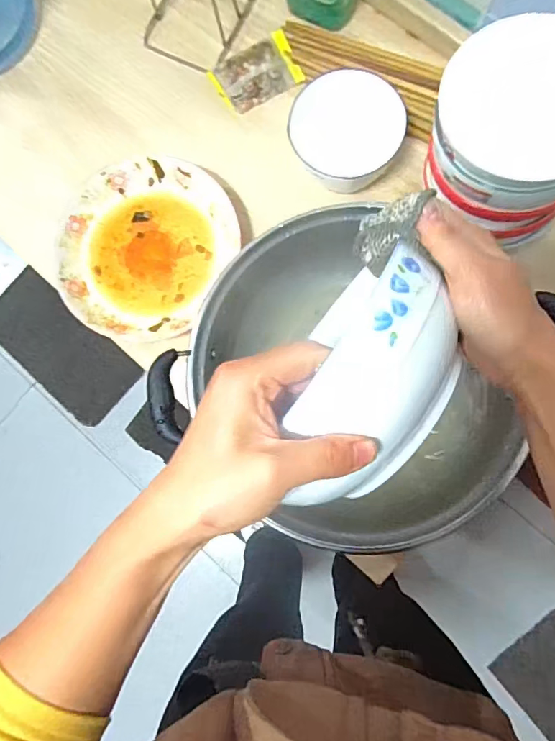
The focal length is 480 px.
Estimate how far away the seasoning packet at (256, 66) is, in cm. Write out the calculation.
Edges: (218, 93), (292, 54)
Physical size ≈ 9.5 cm
Apparent size = √((292 − 218)² + (93 − 54)²) = 84 px
Distance = focal length × physical size ÷ apparent size = 480 × 9.5 ÷ 84 = 54.3 cm
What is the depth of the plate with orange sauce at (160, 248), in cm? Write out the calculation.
Edges: (56, 248), (241, 248)
Physical size ≈ 20.3 cm
Apparent size = 241 − 56 = 185 px
Distance = focal length × physical size ÷ apparent size = 480 × 20.3 ÷ 185 = 52.7 cm
